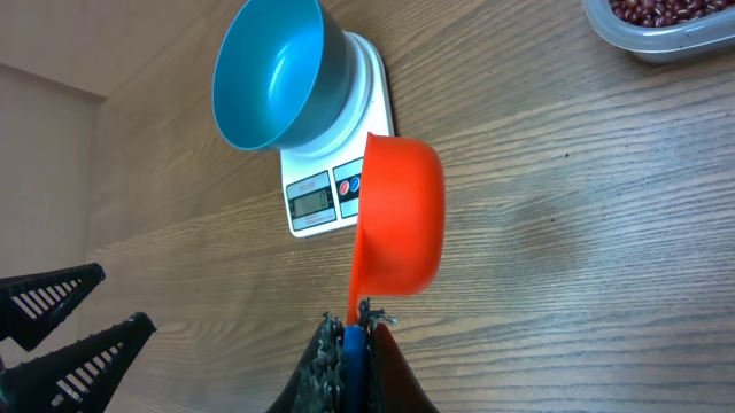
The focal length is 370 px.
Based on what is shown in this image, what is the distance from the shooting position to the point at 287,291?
44.8cm

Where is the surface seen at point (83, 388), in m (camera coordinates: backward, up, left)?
(-0.229, -0.114, 0.175)

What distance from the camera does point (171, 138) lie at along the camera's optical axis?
677 millimetres

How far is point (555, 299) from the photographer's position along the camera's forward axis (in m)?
0.278

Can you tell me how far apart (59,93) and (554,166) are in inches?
41.34

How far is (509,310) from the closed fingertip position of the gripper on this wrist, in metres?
0.237

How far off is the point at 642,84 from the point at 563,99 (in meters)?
0.050

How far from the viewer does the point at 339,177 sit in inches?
15.44

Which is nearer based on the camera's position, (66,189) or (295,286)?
(295,286)

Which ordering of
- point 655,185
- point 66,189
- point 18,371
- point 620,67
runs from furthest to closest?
point 66,189
point 620,67
point 655,185
point 18,371

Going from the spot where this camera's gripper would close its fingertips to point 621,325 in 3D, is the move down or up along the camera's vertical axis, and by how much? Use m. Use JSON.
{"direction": "down", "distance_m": 0.047}

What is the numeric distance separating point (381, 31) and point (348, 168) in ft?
0.522

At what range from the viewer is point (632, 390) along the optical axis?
24.4cm

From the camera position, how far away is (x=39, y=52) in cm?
73.5

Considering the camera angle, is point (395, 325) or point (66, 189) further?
point (66, 189)

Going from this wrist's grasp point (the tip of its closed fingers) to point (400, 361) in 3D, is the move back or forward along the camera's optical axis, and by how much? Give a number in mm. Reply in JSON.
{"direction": "back", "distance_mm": 24}

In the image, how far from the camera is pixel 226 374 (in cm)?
49.8

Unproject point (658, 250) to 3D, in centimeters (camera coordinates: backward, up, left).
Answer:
(-24.5, -3.1, -19.5)

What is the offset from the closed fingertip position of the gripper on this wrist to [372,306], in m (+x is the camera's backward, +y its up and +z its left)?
(-0.278, -0.068, -0.008)

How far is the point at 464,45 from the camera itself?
1.139ft

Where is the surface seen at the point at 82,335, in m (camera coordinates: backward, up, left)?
(-0.814, -0.289, 0.622)

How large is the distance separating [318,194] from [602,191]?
0.263 m

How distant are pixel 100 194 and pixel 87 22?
1.224 ft

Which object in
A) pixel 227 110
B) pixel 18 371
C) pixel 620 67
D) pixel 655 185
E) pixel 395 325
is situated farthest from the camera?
pixel 227 110

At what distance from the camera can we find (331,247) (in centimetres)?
41.5

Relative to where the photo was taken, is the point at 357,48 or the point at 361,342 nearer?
the point at 361,342

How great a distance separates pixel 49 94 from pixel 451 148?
0.960 meters
